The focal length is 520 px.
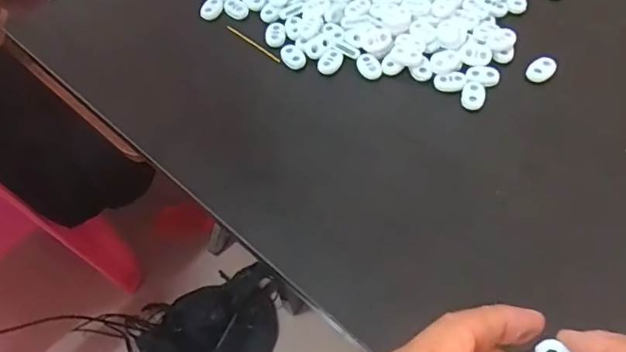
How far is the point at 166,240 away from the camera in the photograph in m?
1.086

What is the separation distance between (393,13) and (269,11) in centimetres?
9.7

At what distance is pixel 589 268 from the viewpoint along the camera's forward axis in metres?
0.313

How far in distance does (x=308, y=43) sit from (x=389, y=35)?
2.36 inches

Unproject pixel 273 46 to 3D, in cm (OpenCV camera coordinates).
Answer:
(-3.0, -9.7, 39.5)

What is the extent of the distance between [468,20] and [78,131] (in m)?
0.684

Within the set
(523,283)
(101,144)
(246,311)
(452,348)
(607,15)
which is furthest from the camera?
(246,311)

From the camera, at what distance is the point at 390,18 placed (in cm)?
38.9

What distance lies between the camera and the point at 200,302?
41.55 inches

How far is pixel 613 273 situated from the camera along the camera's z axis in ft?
1.009

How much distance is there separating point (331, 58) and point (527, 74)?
0.455 feet

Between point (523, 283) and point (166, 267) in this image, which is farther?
point (166, 267)

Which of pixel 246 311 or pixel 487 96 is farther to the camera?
pixel 246 311

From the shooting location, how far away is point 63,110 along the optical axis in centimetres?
82.2

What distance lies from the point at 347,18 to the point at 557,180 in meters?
0.189

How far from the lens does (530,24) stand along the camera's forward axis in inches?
15.81

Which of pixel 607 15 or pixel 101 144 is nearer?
pixel 607 15

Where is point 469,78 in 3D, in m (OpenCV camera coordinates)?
(0.109, -0.068, 0.364)

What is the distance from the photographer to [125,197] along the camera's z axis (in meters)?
0.984

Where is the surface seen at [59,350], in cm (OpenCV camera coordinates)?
(-52.0, 35.6, 107.1)

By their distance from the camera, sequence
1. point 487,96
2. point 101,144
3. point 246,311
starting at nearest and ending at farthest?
point 487,96
point 101,144
point 246,311

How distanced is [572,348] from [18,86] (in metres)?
0.780

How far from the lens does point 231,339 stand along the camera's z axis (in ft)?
3.298
